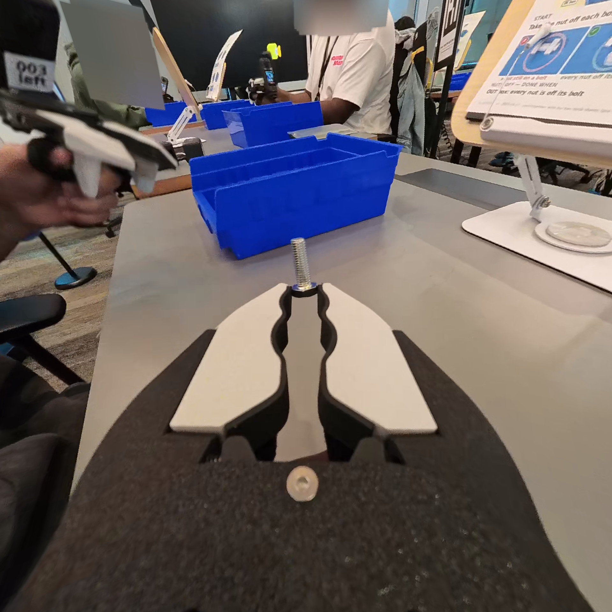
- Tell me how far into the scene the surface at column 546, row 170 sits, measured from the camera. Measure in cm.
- 223.0 centimeters
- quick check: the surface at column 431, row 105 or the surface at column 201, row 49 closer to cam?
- the surface at column 431, row 105
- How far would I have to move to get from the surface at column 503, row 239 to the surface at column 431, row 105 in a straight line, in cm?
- 135.1 centimeters
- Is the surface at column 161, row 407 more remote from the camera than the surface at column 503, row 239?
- no
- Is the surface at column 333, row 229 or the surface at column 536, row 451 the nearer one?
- the surface at column 536, row 451
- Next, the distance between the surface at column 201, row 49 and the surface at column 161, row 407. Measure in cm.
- 415.1 centimeters
